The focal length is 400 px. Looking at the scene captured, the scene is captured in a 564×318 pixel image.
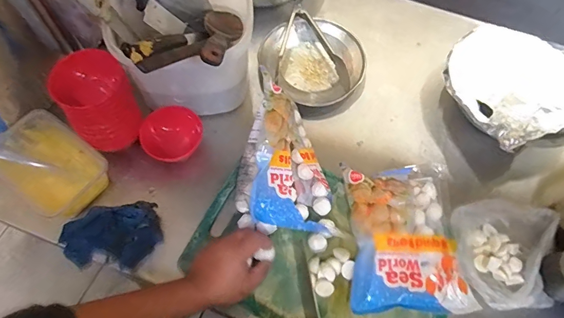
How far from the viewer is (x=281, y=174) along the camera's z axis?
2.056 ft

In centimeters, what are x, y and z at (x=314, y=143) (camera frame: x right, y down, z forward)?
(5.9, -2.8, 72.5)

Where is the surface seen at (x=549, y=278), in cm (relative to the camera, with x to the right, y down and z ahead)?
(39.1, 17.4, 58.5)

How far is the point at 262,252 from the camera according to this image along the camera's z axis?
0.604 m

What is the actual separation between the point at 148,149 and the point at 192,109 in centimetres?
10.3

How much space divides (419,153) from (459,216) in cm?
13.5

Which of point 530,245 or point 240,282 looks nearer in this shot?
point 240,282

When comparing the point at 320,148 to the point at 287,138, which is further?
the point at 320,148

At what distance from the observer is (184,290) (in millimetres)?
509

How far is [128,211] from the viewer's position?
624 millimetres

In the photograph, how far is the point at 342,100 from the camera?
0.763m

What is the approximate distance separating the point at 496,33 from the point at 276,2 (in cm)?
43.2

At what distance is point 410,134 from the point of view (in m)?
0.731

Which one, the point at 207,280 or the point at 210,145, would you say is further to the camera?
the point at 210,145

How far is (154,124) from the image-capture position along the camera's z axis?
676 mm

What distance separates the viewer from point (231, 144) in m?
0.718

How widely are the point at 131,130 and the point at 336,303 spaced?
42.3 centimetres

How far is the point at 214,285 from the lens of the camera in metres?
0.526

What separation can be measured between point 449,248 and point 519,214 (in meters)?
0.129

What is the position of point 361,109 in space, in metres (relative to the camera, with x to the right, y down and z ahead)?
(0.152, -0.094, 0.758)

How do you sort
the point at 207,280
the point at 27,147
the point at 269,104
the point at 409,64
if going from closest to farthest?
1. the point at 207,280
2. the point at 269,104
3. the point at 27,147
4. the point at 409,64

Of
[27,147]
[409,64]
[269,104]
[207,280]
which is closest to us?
[207,280]

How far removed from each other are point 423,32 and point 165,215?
0.642m
